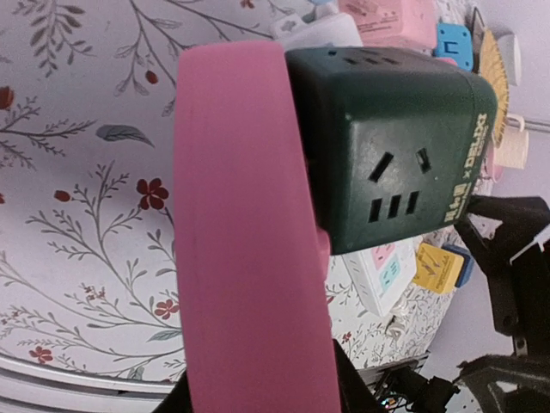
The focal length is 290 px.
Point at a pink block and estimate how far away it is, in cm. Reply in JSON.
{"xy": [260, 352], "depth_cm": 5.0}
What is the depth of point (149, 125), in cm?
14.4
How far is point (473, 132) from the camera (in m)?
0.070
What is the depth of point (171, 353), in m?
0.184
